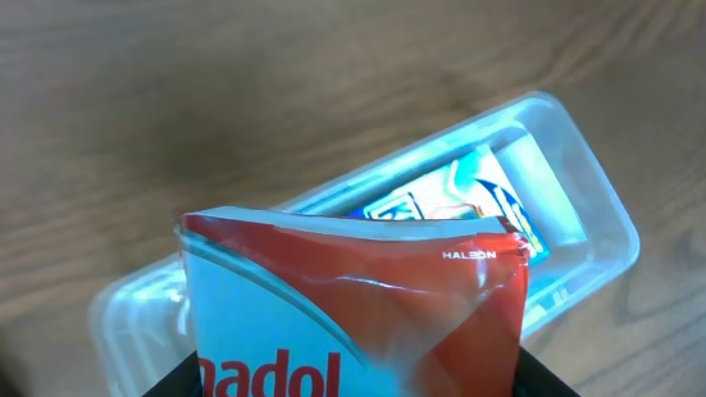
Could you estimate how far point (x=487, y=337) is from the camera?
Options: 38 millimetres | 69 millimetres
69 millimetres
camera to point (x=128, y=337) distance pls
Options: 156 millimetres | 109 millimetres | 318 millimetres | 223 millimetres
223 millimetres
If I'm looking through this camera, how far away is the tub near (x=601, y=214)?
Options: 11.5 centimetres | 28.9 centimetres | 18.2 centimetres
28.9 centimetres
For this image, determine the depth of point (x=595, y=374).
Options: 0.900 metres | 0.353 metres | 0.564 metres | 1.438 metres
0.353 metres
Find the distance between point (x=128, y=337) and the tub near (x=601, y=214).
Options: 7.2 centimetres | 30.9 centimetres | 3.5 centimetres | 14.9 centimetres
30.9 centimetres
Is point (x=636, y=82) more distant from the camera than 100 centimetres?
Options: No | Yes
No
